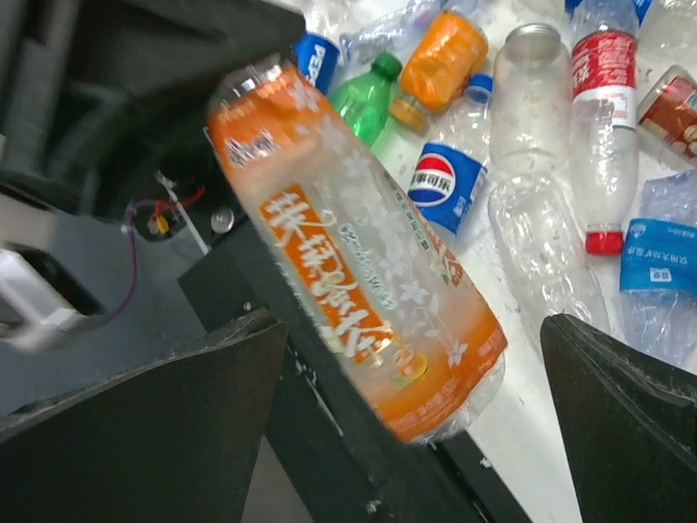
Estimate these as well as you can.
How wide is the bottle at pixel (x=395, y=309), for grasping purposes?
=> 2.6 inches
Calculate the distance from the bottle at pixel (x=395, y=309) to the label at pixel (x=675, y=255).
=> 11.4 inches
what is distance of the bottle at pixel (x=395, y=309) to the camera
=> 8.2 inches
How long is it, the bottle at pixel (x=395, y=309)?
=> 7.6 inches
